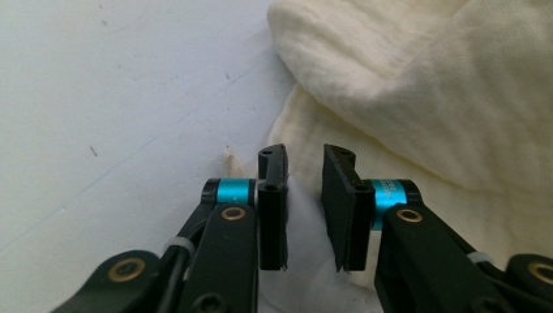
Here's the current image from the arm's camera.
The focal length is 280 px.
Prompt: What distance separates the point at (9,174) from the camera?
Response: 11.2 centimeters

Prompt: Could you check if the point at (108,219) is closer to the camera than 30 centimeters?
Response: yep

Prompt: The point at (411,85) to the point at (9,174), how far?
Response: 15.5 centimeters

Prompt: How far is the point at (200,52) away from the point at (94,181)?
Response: 7.5 centimeters

